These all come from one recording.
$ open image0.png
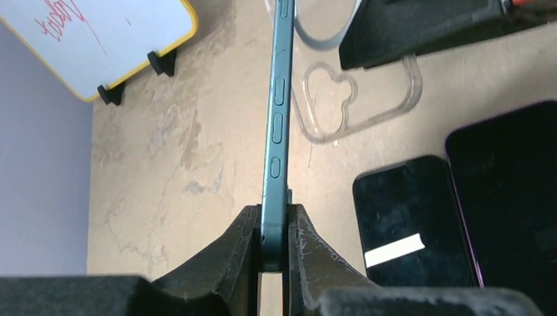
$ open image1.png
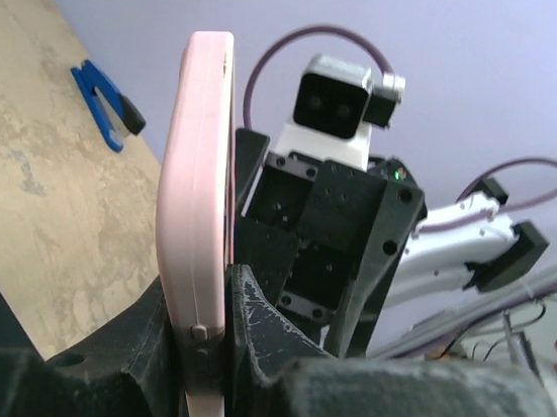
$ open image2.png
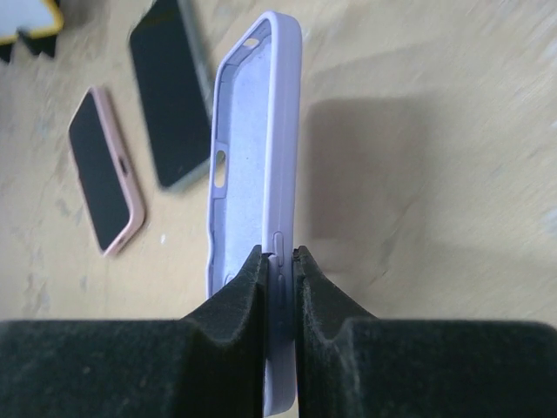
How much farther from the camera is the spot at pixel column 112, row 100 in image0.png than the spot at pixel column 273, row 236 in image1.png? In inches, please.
12.9
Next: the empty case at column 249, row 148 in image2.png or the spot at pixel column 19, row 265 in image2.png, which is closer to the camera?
empty case at column 249, row 148 in image2.png
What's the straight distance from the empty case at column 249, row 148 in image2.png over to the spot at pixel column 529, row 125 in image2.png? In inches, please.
4.5
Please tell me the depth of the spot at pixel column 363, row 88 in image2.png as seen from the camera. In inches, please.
7.6
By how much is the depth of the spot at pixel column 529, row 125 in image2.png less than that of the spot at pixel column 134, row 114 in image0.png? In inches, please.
16.1
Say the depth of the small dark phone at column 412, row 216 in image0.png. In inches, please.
9.2
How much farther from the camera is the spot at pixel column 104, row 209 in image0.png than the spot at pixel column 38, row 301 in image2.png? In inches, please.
3.7
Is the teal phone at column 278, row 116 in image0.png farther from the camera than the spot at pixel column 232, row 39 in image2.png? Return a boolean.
False
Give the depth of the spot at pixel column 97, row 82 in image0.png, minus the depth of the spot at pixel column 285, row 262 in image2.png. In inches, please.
18.1
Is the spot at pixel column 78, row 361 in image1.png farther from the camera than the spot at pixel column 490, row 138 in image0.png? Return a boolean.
False
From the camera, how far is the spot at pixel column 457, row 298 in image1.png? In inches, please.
32.5
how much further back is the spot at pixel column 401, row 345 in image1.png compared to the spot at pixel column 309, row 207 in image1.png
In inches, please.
22.7
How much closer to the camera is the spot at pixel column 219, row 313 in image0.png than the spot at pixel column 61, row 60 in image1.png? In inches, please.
22.3
